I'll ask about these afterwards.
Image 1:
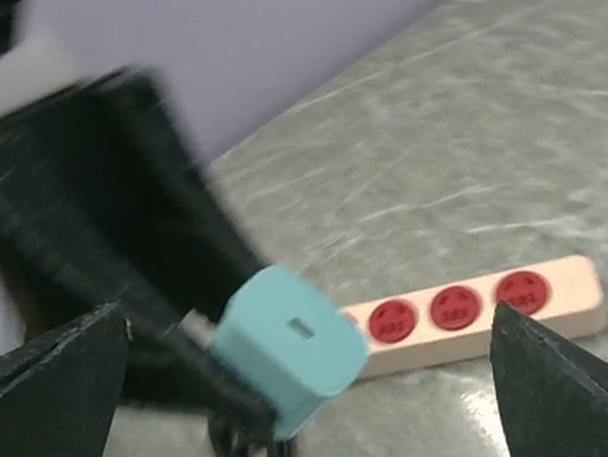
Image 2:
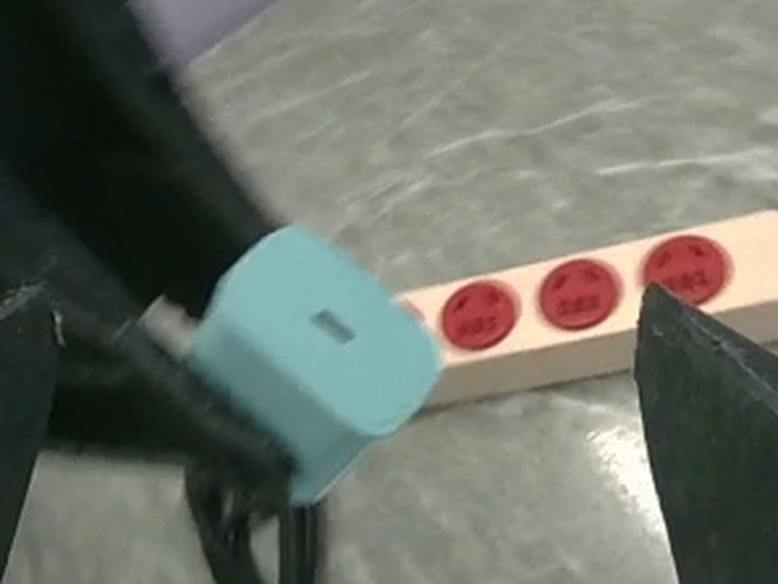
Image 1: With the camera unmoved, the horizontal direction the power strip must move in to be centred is left.
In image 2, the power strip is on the right.
